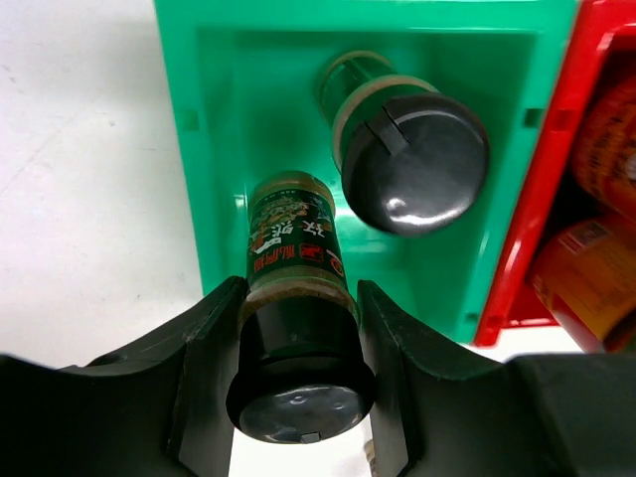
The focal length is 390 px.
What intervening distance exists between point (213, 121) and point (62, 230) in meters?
0.152

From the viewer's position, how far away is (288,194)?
16.2cm

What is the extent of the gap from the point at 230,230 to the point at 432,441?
11.5 centimetres

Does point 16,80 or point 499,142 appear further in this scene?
point 16,80

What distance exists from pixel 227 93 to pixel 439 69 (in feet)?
0.326

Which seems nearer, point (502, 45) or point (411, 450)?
point (411, 450)

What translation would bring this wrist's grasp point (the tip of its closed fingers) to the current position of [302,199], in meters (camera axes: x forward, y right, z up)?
(0.010, -0.002, 0.035)

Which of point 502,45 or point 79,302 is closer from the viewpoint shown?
point 502,45

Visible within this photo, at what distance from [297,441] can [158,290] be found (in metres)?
0.172

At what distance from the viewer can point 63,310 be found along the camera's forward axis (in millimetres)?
253

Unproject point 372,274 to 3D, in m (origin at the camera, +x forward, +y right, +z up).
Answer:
(0.248, 0.033, -0.019)

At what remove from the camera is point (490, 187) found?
144 mm

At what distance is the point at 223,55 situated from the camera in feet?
0.475

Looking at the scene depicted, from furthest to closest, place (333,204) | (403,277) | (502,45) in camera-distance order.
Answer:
(403,277)
(333,204)
(502,45)

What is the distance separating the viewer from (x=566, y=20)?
0.112 metres

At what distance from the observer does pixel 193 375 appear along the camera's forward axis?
80 mm

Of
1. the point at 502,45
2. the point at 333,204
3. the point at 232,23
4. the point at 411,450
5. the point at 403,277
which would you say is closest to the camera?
the point at 411,450

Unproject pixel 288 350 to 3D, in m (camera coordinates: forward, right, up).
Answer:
(0.098, -0.008, -0.027)

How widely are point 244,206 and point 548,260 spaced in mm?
157

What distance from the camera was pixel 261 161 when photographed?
0.205 meters

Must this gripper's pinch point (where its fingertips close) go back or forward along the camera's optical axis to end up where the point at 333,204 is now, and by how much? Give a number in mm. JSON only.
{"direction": "forward", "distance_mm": 30}

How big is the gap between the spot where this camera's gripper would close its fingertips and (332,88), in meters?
0.082

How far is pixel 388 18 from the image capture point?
0.107m

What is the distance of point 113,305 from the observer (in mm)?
254

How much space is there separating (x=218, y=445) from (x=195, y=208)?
0.075 m

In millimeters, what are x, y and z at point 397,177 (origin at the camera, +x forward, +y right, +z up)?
(101, 20, 17)

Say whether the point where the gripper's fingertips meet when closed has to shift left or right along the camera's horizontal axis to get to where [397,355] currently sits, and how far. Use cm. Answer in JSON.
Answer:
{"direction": "right", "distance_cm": 2.2}
